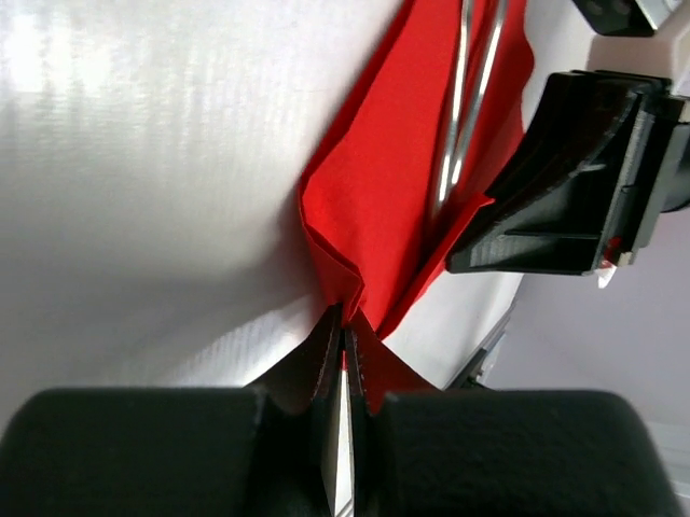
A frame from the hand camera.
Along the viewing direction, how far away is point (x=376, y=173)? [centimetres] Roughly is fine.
15
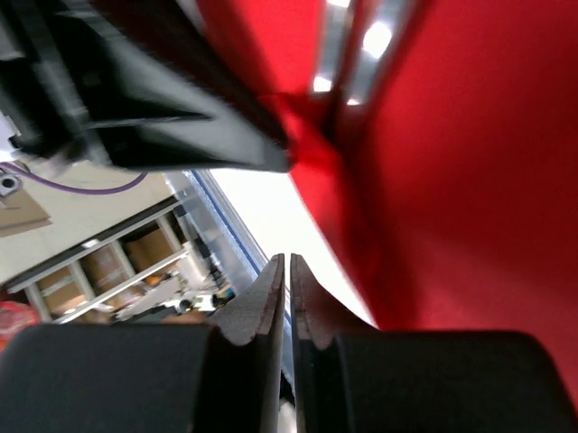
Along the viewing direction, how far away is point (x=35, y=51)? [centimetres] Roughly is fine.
12
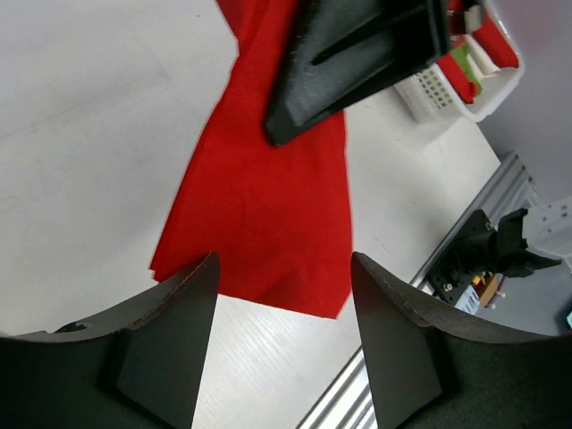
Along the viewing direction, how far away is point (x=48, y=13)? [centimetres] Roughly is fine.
38
